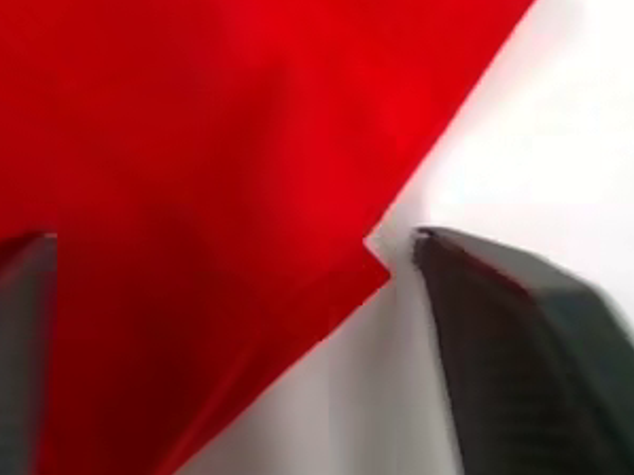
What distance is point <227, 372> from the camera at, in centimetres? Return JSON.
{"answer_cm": 10.4}

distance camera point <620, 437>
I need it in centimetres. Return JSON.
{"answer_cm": 6.8}

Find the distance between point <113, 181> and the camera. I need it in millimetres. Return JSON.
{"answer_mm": 102}

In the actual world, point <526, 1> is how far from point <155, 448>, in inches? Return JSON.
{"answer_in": 2.9}

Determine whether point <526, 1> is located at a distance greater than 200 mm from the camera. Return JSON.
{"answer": false}

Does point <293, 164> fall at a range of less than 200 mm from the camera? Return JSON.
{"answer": true}

